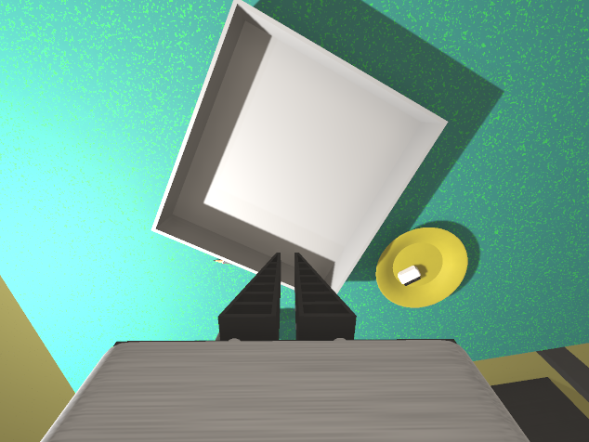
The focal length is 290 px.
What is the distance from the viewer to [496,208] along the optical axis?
0.490 meters

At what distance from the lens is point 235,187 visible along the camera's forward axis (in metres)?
0.465

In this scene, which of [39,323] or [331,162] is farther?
[39,323]

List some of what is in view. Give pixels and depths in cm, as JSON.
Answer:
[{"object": "plate", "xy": [431, 262], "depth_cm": 51.9}, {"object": "bin", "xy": [290, 154], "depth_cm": 44.9}, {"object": "plug", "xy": [409, 275], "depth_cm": 51.3}]

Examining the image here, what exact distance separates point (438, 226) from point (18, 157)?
2.234 feet

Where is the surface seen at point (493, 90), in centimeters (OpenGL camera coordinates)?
(29.2, 19.1, -42.5)

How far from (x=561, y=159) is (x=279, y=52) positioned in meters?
0.470

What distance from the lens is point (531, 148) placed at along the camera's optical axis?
0.456 metres

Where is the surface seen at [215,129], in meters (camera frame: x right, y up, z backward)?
(-0.119, 0.137, -0.434)

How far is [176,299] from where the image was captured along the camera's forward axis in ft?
1.773

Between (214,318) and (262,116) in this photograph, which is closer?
(262,116)

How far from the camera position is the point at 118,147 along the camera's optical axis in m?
0.443

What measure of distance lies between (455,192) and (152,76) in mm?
496

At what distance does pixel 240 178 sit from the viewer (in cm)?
46.0

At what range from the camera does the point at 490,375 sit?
1.793 m

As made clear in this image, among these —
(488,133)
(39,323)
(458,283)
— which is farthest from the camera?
(39,323)

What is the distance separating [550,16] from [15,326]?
7.845 ft

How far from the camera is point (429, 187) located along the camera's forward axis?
474mm
